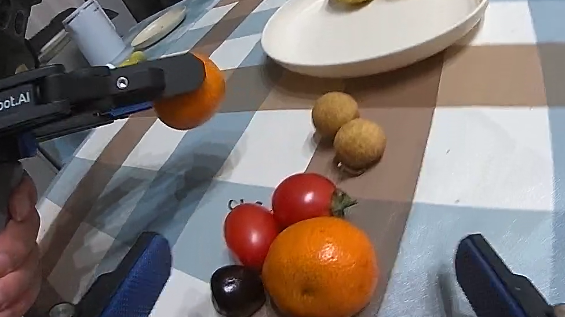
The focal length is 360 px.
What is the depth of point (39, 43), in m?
1.521
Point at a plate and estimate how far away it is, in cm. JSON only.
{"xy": [323, 37], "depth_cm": 30.2}
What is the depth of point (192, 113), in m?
0.179
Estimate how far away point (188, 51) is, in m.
0.454
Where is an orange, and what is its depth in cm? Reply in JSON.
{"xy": [319, 275], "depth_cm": 11.2}
